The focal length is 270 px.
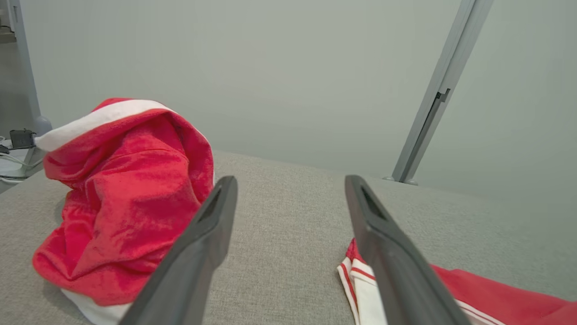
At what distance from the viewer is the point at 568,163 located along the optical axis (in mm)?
718

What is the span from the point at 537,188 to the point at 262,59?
867mm

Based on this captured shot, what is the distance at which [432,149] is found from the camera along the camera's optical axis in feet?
2.399

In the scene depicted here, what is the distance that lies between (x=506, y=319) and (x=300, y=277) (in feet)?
0.583

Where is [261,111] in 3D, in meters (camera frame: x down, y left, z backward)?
(-0.129, 0.067, -0.691)

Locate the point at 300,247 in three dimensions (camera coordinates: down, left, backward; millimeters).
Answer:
(85, -12, -271)

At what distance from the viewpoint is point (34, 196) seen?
29.7cm

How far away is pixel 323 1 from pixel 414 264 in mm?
632

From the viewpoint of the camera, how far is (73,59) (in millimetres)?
646

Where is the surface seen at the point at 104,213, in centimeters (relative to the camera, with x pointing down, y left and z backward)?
(3.3, 11.8, -17.5)

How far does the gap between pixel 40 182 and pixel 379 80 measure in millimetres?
648

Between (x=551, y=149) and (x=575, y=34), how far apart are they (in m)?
0.298

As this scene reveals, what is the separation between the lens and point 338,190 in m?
0.387

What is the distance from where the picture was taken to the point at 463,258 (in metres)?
0.295

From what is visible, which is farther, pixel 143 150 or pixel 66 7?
pixel 66 7

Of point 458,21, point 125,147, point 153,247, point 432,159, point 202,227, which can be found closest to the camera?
point 202,227

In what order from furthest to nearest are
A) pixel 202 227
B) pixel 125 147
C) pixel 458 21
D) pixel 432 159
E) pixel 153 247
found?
pixel 432 159, pixel 458 21, pixel 125 147, pixel 153 247, pixel 202 227

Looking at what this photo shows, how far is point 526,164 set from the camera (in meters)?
0.730

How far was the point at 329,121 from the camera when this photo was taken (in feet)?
2.290

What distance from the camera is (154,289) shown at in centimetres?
6.2

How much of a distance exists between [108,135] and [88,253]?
85 mm

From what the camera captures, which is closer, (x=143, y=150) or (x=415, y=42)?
(x=143, y=150)

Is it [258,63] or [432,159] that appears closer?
[258,63]
